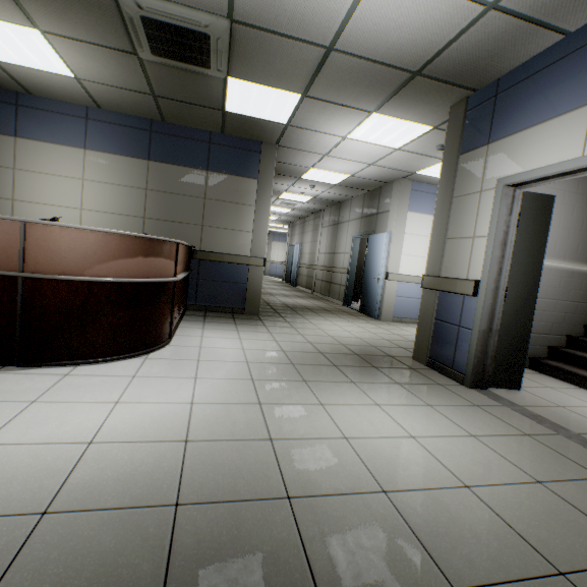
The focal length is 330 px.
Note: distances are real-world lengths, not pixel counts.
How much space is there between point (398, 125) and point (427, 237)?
3.56 meters

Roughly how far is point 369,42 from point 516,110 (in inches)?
62.5

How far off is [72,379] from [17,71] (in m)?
4.72

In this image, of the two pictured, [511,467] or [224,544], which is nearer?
[224,544]

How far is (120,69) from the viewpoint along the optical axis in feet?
13.5

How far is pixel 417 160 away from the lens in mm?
6128

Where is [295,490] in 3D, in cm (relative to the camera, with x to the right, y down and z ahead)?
(1, 96, 159)

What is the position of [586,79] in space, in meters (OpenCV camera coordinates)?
(2.34, -1.71, 2.60)

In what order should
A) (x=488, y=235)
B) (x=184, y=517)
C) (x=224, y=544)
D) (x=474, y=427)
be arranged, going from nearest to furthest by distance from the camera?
1. (x=224, y=544)
2. (x=184, y=517)
3. (x=474, y=427)
4. (x=488, y=235)

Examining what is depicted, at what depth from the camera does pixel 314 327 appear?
5.92 m

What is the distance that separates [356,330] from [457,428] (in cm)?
365

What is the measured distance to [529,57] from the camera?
310 cm

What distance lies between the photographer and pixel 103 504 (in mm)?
1371

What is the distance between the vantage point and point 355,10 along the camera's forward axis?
2768mm

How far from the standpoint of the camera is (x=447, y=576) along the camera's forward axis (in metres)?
1.23

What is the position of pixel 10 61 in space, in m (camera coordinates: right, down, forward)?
(-3.70, -3.04, 4.23)

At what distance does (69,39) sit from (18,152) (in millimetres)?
2602

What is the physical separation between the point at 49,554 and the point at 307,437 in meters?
1.34

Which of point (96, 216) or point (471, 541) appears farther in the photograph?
point (96, 216)

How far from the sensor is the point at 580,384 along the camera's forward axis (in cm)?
398

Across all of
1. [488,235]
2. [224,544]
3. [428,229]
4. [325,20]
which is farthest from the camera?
[428,229]

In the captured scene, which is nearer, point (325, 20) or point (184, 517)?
point (184, 517)

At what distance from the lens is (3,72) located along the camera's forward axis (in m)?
4.56
